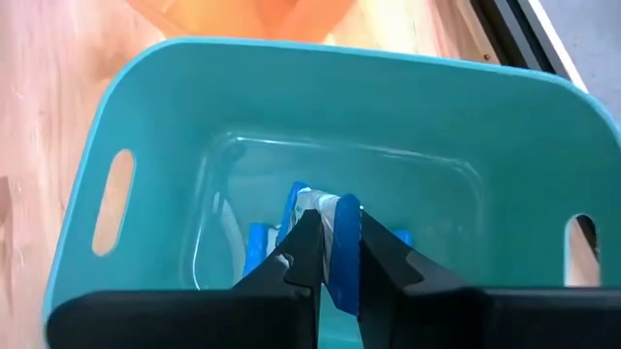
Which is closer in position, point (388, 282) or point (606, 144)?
point (388, 282)

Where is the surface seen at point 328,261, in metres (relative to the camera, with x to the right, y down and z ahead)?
(0.006, 0.025, 0.090)

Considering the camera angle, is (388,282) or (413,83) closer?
(388,282)

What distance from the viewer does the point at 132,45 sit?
0.226 metres

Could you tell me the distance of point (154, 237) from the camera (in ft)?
0.550

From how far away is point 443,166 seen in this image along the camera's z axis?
0.618 ft

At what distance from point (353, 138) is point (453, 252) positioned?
0.288 ft

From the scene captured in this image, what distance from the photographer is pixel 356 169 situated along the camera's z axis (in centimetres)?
19.3

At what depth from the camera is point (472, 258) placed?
0.177 metres

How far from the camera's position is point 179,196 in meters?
0.185

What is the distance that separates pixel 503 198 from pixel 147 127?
186 millimetres

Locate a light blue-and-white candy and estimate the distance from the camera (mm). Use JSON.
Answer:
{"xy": [340, 254], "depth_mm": 88}

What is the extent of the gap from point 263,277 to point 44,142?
0.776 ft

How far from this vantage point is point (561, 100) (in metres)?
0.120

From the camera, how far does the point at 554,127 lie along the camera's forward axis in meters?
0.128

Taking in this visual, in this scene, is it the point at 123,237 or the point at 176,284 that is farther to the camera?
the point at 176,284

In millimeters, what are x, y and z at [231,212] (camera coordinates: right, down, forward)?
(-47, 25, 194)

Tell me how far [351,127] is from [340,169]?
2.8cm

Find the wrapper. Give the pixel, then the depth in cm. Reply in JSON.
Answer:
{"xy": [319, 203], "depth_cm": 10.5}
